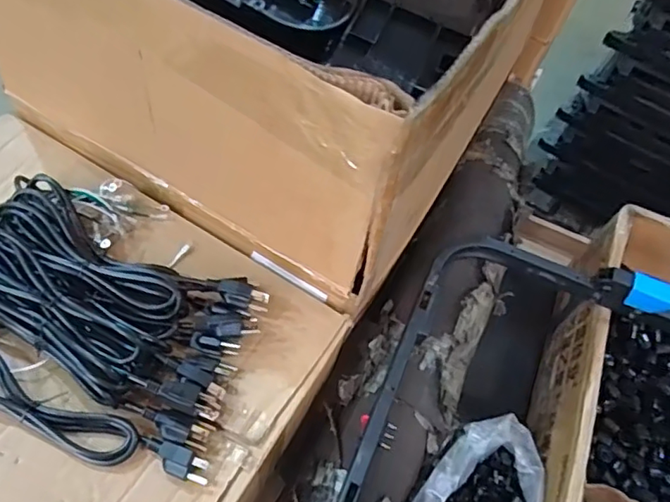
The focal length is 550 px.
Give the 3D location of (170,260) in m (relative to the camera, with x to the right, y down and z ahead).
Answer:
(-0.192, 0.011, 0.627)

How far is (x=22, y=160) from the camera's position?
2.173 ft

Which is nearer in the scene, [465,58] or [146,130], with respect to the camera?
[465,58]

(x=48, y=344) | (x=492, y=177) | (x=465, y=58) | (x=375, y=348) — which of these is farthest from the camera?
(x=492, y=177)

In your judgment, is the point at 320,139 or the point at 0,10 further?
the point at 0,10

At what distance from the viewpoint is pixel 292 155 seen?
1.592 ft

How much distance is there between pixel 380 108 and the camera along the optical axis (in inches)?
15.28

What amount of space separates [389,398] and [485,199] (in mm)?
349

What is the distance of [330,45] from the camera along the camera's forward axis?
526 millimetres

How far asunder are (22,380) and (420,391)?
0.42 metres

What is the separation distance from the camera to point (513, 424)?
25.60 inches

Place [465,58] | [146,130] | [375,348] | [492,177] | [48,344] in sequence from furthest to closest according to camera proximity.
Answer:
[492,177]
[375,348]
[146,130]
[48,344]
[465,58]

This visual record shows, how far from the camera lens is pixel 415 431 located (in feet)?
2.04

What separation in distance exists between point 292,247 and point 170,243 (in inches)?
5.84

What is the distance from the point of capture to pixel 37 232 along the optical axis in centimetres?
57.8

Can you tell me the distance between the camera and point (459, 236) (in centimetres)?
74.9

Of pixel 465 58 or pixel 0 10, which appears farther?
pixel 0 10

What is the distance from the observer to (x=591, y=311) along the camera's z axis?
29.88 inches

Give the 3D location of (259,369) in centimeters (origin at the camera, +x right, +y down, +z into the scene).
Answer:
(-8.0, 12.5, 57.7)

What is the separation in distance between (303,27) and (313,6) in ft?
0.08

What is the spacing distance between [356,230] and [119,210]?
0.30 meters

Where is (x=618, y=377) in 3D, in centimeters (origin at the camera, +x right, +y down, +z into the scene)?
(40.3, 18.1, 84.1)

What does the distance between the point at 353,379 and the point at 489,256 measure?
0.782 ft
